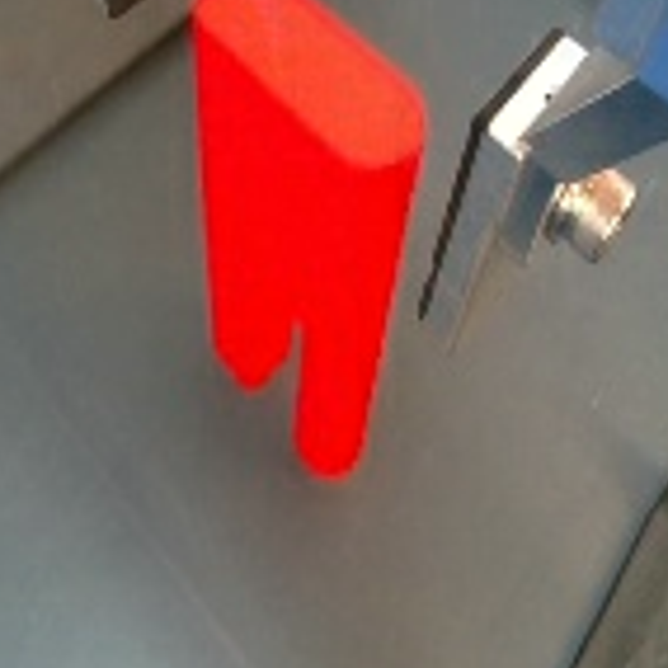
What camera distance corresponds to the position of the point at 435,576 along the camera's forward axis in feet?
0.685

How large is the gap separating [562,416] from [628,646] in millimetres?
52

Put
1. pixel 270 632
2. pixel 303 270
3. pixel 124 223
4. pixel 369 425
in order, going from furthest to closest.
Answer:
pixel 124 223, pixel 369 425, pixel 270 632, pixel 303 270

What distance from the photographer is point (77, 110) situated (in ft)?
0.845

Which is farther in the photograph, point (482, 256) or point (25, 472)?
point (25, 472)

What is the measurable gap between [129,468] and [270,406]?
44 mm

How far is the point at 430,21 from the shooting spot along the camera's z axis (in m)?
0.299

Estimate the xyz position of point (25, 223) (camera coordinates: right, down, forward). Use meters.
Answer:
(-0.107, -0.029, 0.243)

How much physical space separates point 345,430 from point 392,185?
0.238 ft

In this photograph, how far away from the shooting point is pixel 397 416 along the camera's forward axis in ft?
0.744

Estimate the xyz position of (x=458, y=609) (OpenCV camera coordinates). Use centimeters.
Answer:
(3.2, 5.5, 20.6)

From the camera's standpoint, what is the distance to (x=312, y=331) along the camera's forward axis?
6.81 inches

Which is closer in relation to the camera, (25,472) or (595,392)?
(25,472)

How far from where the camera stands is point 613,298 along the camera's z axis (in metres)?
0.252

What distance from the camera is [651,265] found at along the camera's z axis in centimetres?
25.8

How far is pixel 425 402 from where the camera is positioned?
0.230m

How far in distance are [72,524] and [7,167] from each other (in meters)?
0.101

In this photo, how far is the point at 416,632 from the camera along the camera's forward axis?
0.202 metres

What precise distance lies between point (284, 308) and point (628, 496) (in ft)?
0.365

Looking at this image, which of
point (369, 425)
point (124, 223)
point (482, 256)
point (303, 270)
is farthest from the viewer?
point (124, 223)

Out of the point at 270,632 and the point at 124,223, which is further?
the point at 124,223

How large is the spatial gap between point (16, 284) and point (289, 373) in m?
0.093

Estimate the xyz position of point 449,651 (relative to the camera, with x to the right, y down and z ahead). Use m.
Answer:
(0.029, 0.062, 0.201)
